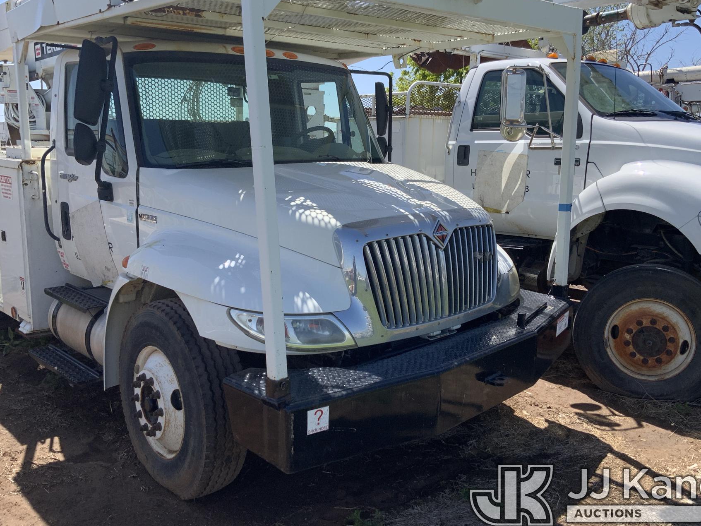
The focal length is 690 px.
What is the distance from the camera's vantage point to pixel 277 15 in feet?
12.8

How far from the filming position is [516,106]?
4690 millimetres

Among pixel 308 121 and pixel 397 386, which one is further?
pixel 308 121

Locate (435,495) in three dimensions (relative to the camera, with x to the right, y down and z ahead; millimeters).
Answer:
(461, 1260, 3733)

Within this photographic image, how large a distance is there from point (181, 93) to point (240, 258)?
1.35 m

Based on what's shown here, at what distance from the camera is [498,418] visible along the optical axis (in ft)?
15.5

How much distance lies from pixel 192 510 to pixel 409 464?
1.27 m

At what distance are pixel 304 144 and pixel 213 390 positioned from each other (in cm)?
187

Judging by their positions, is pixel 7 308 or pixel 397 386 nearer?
pixel 397 386

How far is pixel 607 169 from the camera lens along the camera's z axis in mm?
5391

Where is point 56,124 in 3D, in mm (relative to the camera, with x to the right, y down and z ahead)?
(-2047, -962, 4776)

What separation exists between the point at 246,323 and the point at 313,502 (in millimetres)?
1224

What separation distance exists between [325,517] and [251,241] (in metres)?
1.47

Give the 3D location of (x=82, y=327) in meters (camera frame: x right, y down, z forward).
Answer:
(-1.78, 0.43, 4.61)

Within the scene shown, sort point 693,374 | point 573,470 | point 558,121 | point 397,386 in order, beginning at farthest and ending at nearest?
point 558,121, point 693,374, point 573,470, point 397,386

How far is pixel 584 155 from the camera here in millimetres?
5523

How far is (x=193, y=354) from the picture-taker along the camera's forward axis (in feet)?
10.8

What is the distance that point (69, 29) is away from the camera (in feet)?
14.2

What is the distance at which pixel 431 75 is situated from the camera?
16743 millimetres

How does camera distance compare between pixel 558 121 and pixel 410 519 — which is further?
pixel 558 121

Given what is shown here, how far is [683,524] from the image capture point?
136 inches

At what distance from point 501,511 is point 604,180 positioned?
271 centimetres

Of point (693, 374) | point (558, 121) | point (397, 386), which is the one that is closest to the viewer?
point (397, 386)
